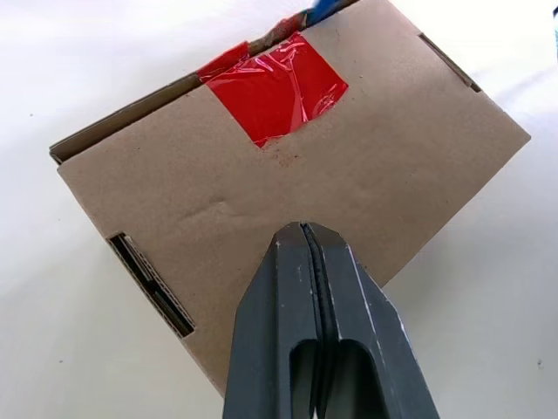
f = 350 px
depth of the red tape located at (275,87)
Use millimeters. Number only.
120
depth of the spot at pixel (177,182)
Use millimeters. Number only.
99
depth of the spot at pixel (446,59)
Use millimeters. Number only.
142
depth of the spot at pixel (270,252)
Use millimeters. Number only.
84
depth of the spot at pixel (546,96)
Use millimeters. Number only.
205
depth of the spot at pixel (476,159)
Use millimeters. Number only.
121
